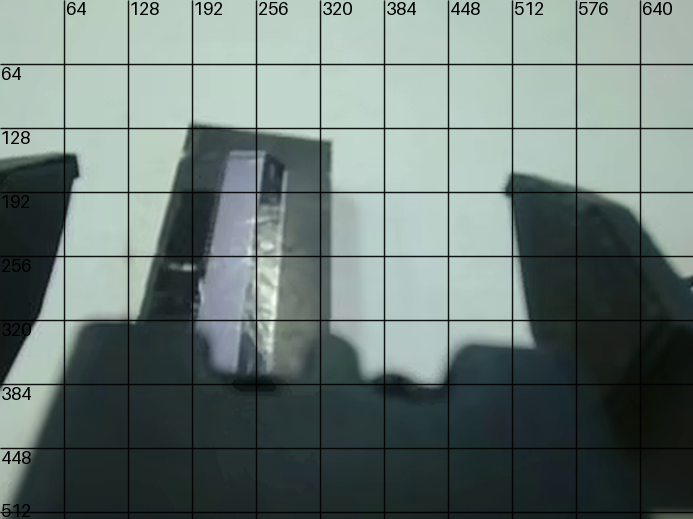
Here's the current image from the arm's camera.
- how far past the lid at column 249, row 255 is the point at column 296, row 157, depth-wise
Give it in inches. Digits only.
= 1.2
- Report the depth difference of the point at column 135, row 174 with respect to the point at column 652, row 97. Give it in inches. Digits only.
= -3.8
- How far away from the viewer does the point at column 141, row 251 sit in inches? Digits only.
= 7.6
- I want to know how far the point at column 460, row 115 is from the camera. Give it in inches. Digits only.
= 10.7
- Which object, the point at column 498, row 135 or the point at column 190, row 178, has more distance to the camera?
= point at column 498, row 135
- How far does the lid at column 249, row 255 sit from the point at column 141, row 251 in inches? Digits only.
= 1.8
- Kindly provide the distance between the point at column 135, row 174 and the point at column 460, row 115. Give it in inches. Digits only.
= 6.0
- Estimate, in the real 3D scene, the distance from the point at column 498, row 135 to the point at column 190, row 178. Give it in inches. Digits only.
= 5.9
